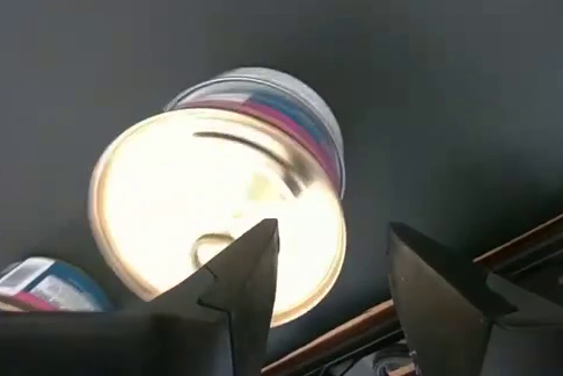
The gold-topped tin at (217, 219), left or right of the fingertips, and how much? Left: 3.6 cm
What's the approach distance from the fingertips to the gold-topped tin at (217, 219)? 1.0 cm
